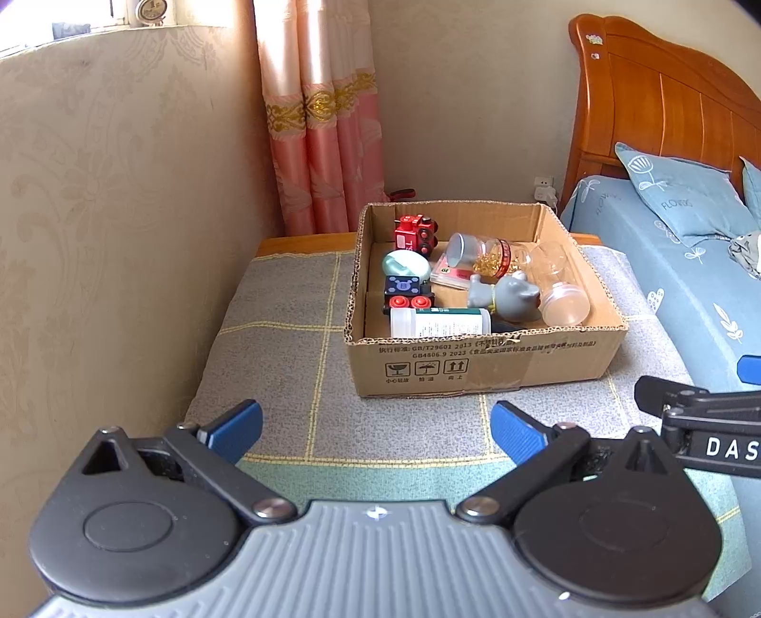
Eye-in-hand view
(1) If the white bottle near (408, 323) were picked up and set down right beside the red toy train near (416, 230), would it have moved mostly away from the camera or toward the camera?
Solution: away from the camera
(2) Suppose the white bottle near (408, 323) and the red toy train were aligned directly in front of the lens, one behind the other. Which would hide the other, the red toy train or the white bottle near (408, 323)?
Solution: the white bottle
